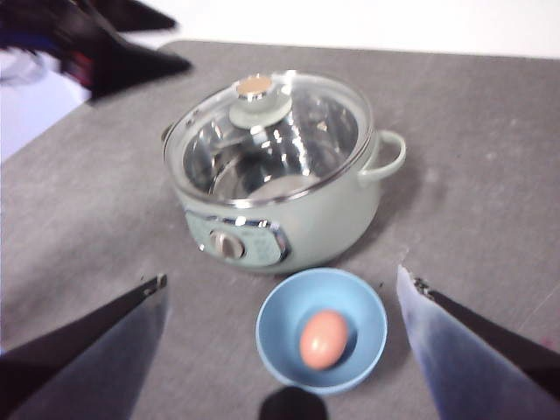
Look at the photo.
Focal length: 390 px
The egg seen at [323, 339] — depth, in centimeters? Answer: 36.7 cm
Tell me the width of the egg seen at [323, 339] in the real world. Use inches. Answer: 1.8 in
